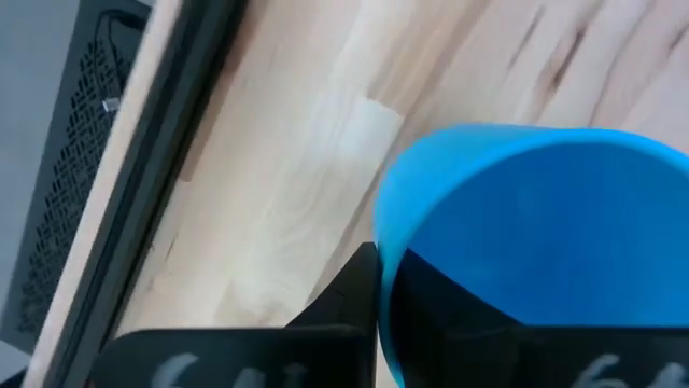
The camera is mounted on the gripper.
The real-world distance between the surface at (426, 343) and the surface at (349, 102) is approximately 13.1 cm.
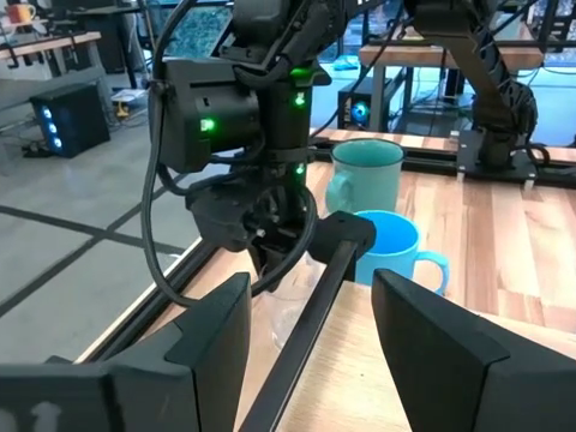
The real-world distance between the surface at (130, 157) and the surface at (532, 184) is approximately 296.8 cm.
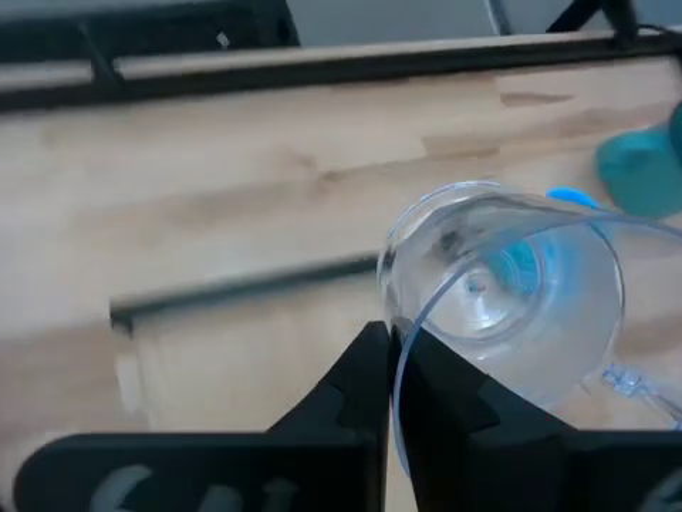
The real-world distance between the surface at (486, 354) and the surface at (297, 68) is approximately 39.9 cm.
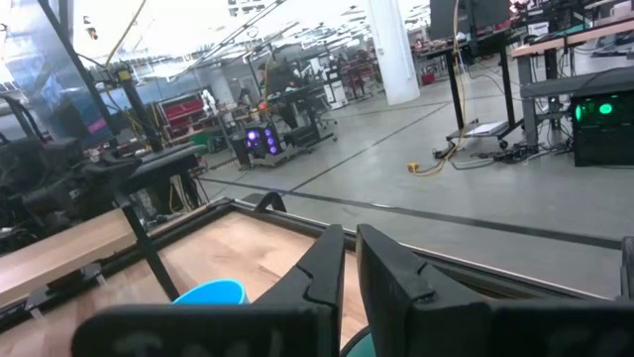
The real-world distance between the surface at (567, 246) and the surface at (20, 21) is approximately 225.7 cm.
